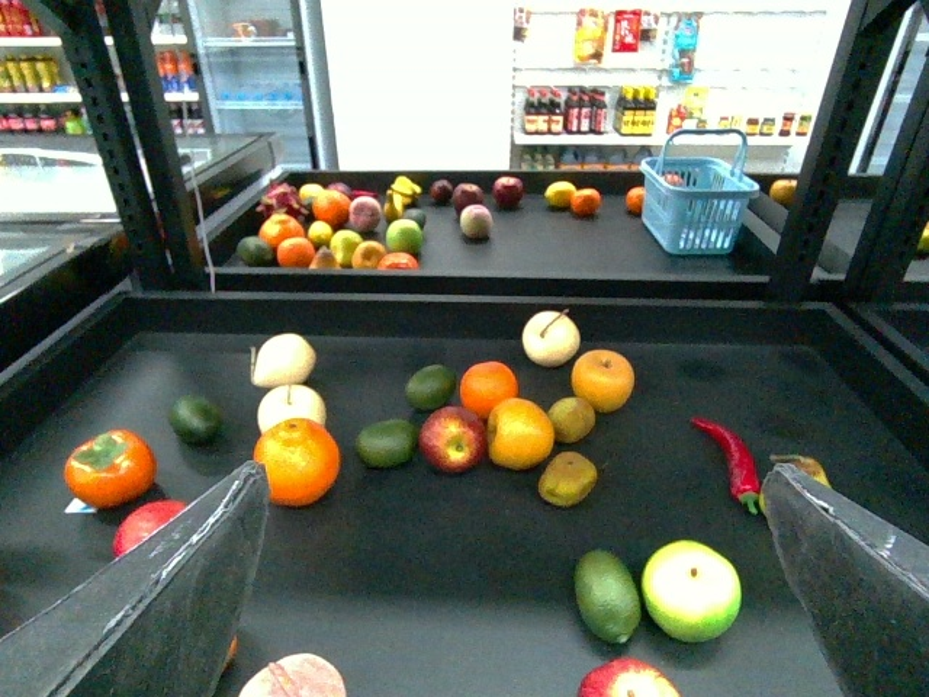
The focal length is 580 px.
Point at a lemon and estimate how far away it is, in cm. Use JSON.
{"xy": [559, 192], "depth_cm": 161.7}
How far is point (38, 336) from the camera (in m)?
0.877
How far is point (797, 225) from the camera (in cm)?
92.8
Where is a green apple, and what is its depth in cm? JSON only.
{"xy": [691, 588], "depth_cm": 50.5}
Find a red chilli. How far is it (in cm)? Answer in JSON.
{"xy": [743, 475], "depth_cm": 67.5}
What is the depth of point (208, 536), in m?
0.079
